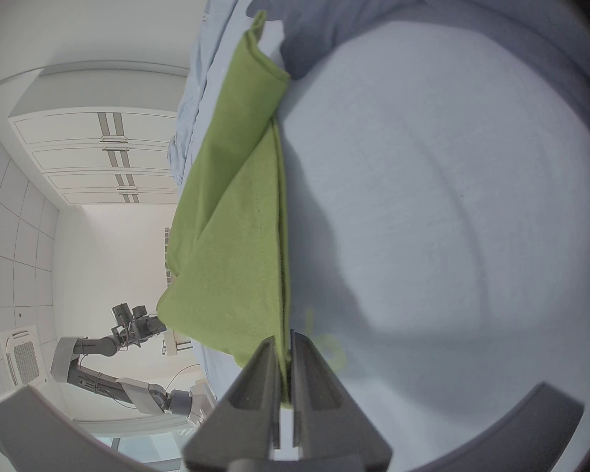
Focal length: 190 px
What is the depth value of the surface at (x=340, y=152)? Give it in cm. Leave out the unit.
7.8

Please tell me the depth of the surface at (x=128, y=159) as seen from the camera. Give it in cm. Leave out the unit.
116.8

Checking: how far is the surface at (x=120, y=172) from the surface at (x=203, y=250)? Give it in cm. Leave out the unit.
200.5

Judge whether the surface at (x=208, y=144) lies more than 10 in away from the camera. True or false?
false

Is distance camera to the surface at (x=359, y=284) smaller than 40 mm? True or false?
false

